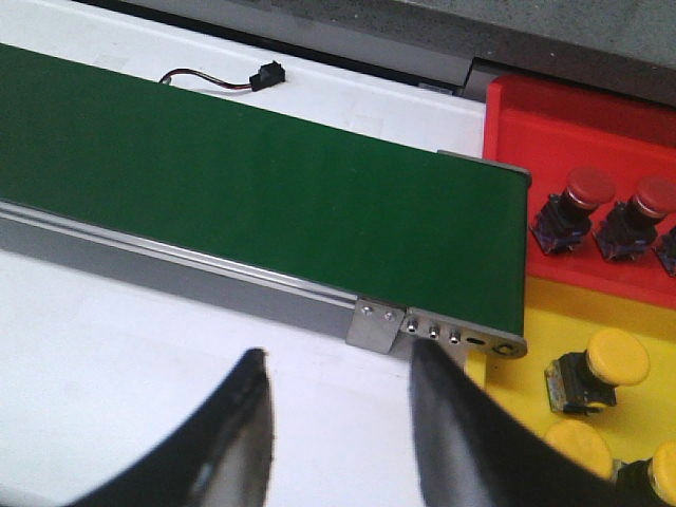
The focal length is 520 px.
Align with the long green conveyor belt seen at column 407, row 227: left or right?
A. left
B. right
B
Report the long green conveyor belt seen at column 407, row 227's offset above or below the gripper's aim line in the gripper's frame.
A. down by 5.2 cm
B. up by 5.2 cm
A
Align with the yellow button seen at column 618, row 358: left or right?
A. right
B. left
A
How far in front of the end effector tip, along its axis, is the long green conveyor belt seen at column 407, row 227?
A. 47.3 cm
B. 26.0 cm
B
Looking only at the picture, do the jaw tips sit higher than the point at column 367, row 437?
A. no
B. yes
B
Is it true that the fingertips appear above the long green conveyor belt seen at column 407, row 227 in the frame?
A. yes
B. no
B
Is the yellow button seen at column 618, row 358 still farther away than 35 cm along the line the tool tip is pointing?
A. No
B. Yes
A
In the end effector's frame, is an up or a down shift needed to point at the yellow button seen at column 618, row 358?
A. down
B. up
A
